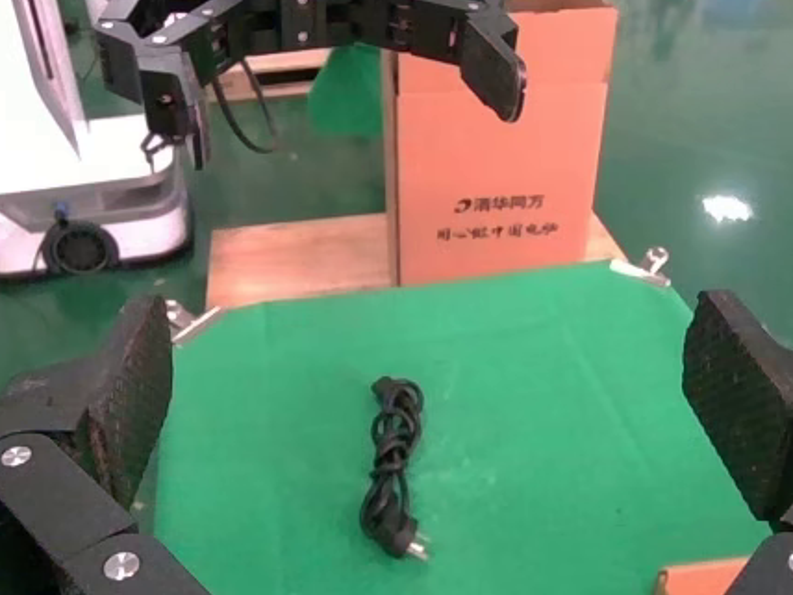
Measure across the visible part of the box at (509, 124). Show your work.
Physical size ≈ 38.5 cm
Opposite edges: (387, 130), (603, 121)
Size in pixels = √((603 − 387)² + (130 − 121)²) = 216 px
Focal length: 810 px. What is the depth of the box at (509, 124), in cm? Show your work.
Depth = focal length × physical size ÷ size in pixels = 810 × 38.5 ÷ 216 = 144.4 cm
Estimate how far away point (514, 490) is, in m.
0.724
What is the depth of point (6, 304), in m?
2.075
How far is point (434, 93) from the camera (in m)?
1.389
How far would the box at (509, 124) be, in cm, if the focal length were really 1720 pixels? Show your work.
Depth = focal length × physical size ÷ size in pixels = 1720 × 38.5 ÷ 216 = 306.6 cm
